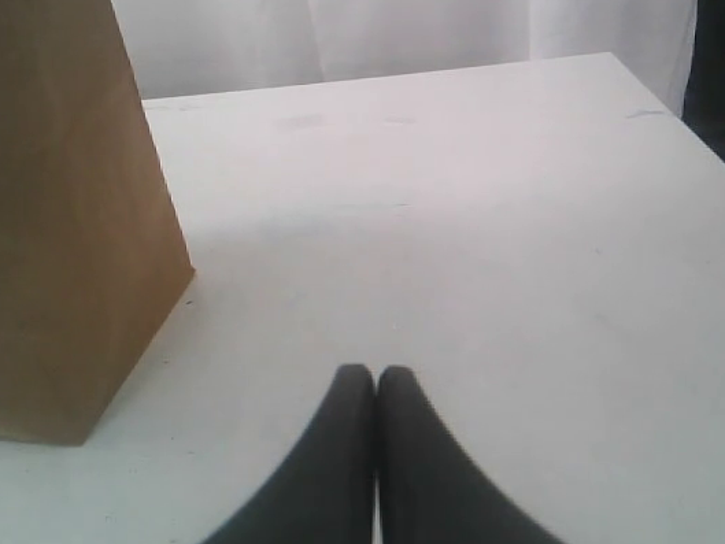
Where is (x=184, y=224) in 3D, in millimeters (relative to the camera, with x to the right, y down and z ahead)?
(-134, -36, 507)

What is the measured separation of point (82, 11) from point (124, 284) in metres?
0.139

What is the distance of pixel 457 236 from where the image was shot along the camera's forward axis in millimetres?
454

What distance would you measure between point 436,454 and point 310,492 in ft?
0.056

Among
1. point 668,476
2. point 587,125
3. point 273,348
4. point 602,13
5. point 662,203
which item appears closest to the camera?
point 668,476

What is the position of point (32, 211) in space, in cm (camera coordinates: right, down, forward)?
(-14.2, -2.6, 29.4)

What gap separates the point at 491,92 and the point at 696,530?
1.556 ft

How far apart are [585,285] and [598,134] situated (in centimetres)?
20.7

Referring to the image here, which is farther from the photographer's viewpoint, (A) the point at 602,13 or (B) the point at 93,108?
(A) the point at 602,13

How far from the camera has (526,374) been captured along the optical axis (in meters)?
0.344

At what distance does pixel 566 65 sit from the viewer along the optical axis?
690mm

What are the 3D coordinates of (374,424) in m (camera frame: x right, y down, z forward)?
(0.002, 0.021, 0.095)

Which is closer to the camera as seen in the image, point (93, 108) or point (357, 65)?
point (93, 108)

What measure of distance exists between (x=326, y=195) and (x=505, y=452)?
0.888 feet

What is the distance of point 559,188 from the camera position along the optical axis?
489 millimetres

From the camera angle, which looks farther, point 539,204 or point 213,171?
point 213,171

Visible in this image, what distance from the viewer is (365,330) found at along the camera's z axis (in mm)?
385

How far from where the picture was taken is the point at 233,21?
777 mm

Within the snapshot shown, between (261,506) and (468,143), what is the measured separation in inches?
20.37

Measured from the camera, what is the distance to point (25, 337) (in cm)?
30.6

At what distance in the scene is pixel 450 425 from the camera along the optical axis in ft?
1.057

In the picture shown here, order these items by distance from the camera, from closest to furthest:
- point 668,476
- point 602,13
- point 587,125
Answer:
point 668,476
point 587,125
point 602,13

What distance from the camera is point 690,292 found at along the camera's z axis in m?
0.381
